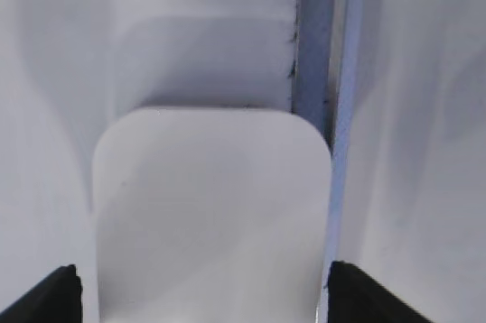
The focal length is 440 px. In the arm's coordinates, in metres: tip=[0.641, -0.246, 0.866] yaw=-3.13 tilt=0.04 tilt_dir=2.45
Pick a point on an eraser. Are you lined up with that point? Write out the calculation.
Eraser: pixel (210, 244)
Going straight down, the gripper lands at: (203, 292)
Error right in the image ≈ 0.002 m
Error up in the image ≈ 0.015 m
Image right, in the arm's axes = (cos(yaw), sin(yaw)) = (cos(-3.13), sin(-3.13)) = (-1.000, -0.012)
Image up, in the arm's axes = (-sin(yaw), cos(yaw)) = (0.012, -1.000)
Move = error right · image right + error up · image up = 0.002 · (-1.000, -0.012) + 0.015 · (0.012, -1.000) = (-0.002, -0.015) m
Target = tip + move = (0.641, -0.246) + (-0.002, -0.015) = (0.639, -0.261) m
Length of the move = √((-0.002)² + (-0.015)²) = 0.015 m
Lined up (within 0.02 m)? 0.015 < 0.02, so yes
